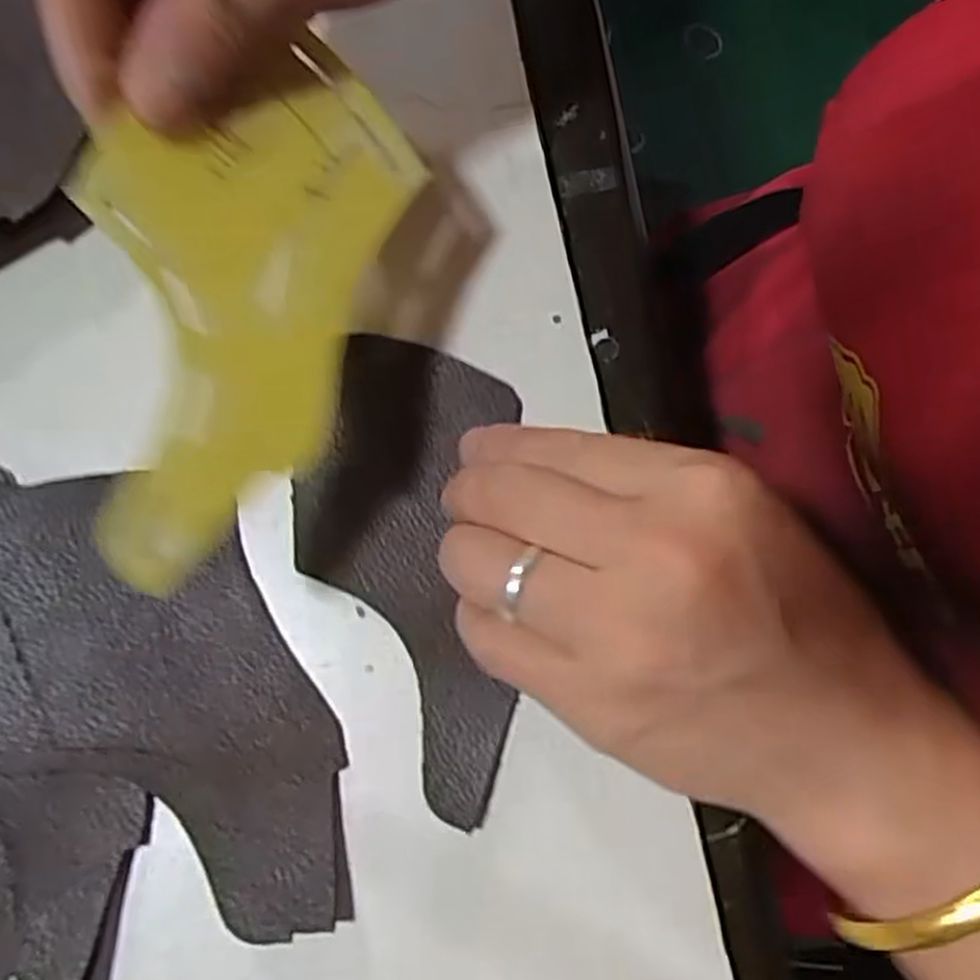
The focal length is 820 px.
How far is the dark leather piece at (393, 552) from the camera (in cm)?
25.3
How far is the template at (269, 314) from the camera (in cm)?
20.4
